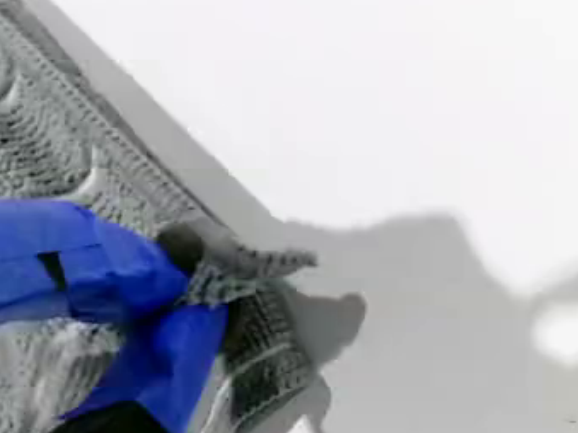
[request] For the log: distance between the point at 357,31 and the point at 437,58 in mm?
[reply] 15
[request] How far off is the point at 440,111 from whoever took this picture in mm?
[reply] 125
[request] How far is the point at 99,67 from where the picture was taken in mm?
[reply] 161
[request] Which is farther away in this picture, the point at 208,176 or the point at 437,58?
[reply] point at 208,176
